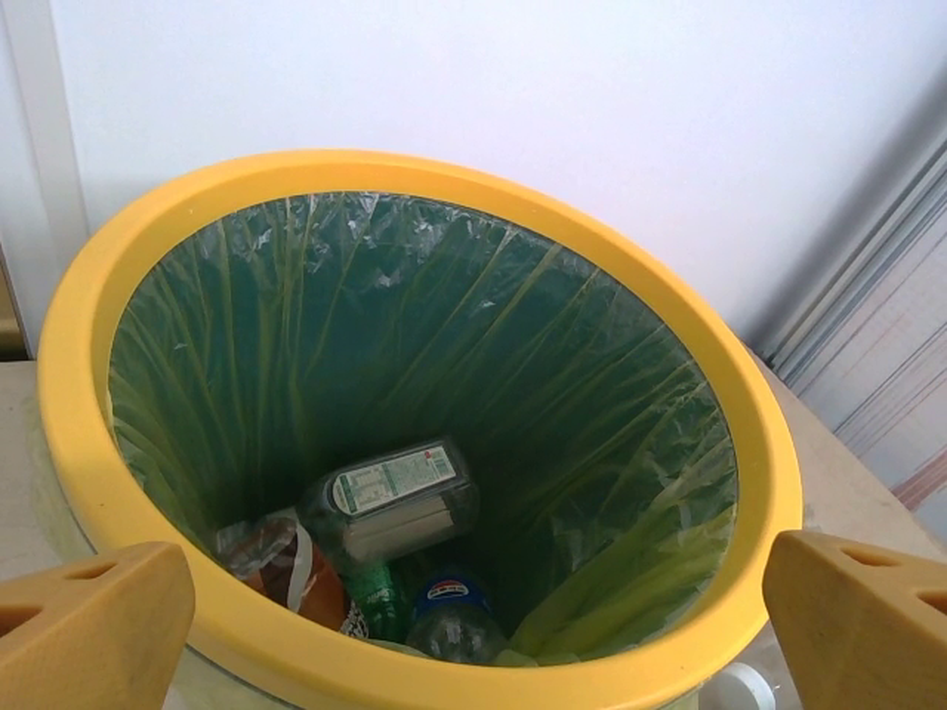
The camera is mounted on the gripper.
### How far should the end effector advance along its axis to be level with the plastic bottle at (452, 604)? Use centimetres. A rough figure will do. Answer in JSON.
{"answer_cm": 18}

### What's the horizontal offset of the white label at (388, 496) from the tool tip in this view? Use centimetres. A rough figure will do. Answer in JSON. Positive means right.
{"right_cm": -5}

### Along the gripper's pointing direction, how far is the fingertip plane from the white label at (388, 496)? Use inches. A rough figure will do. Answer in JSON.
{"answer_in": 9}

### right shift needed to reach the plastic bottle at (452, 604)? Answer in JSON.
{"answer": false}

